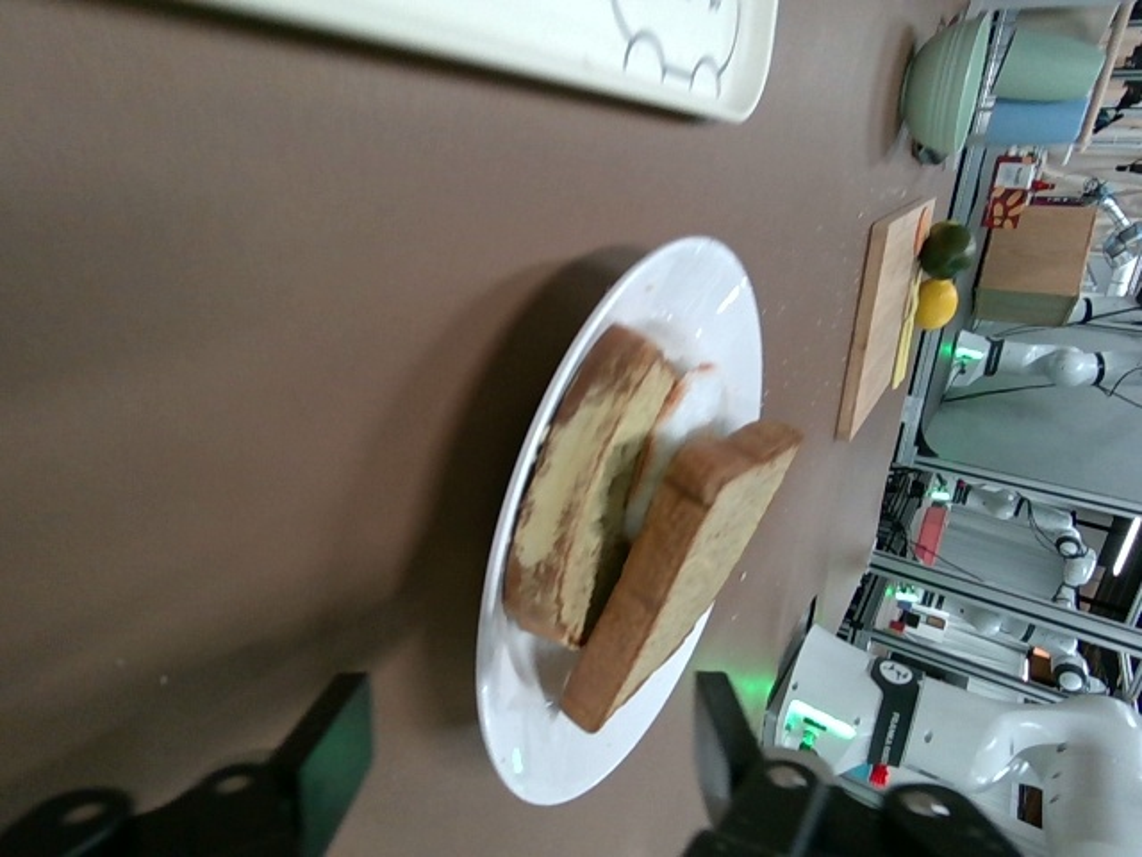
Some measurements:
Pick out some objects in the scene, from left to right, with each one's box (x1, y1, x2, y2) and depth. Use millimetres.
white oval plate: [476, 237, 762, 805], 272 mm
bread slice: [503, 325, 678, 648], 188 mm
bread slice: [562, 421, 801, 732], 223 mm
wooden cutting board: [837, 200, 935, 441], 774 mm
yellow knife: [892, 266, 923, 389], 1017 mm
light green bowl: [901, 16, 990, 155], 648 mm
yellow lemon: [915, 279, 958, 330], 983 mm
green avocado: [919, 220, 976, 279], 913 mm
light green bowl: [994, 29, 1105, 102], 883 mm

